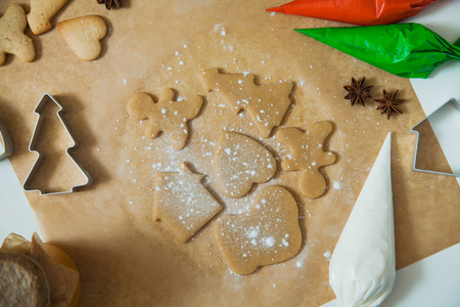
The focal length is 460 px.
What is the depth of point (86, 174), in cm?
39.3
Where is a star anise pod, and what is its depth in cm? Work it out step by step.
Location: (357, 91)
Endpoints: (352, 105), (364, 77)
Span in the image = sqrt((364 - 352)^2 + (105 - 77)^2) = 30 px
True span ≈ 2.7 cm
Distance = focal length * true span / span in the image = 460 * 2.7 / 30 = 41.4 cm
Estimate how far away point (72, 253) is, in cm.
40.0
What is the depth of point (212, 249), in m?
0.401
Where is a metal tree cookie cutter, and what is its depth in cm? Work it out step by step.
Location: (41, 156)
Endpoints: (45, 94), (57, 193)
Span in the image = sqrt((57 - 45)^2 + (193 - 94)^2) = 100 px
True span ≈ 8.6 cm
Distance = focal length * true span / span in the image = 460 * 8.6 / 100 = 39.6 cm
